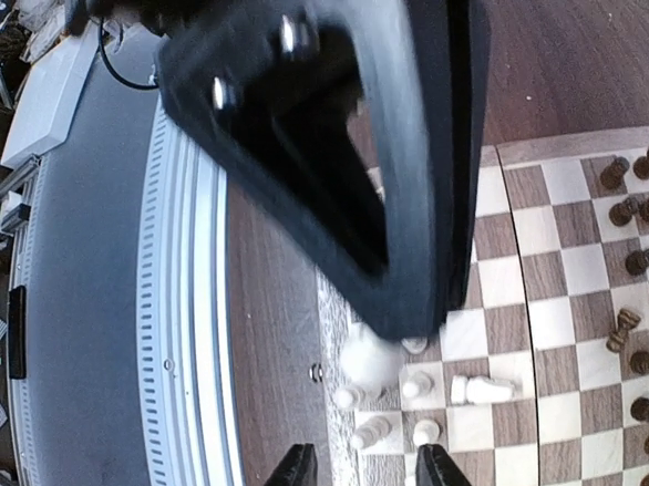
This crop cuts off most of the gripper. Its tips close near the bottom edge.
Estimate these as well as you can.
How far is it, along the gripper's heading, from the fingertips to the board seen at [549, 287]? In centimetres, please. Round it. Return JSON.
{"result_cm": 13}
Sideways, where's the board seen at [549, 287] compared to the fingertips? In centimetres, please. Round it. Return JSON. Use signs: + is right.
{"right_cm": 12}
